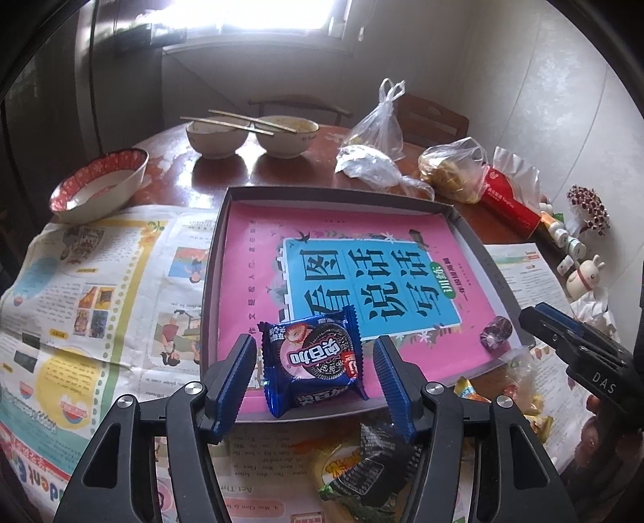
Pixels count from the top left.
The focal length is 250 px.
Operator: Is the pink book near [258, 241] less than 56 cm out from the lens?
Robot: yes
Operator: depth check: the spot at pixel [159, 414] vs the shallow grey box near [212, 258], which is farther
Robot: the shallow grey box near [212, 258]
Operator: Which sits in front relative to the camera, the spot at pixel [320, 98] or the blue cookie packet near [310, 374]?
Robot: the blue cookie packet near [310, 374]
Operator: Depth of the spot at pixel [197, 251] from the viewer (cm)?
Robot: ~23.1 cm
Operator: Guess how far the spot at pixel [365, 424] is from the lens. Measure in cm.
Robot: ~12.3 cm
Operator: distance from camera to the spot at pixel [341, 112] (cm)?
Robot: ~99.1 cm
Operator: Find the depth of the spot at pixel [498, 252]. Measure in cm.
Robot: ~33.9 cm
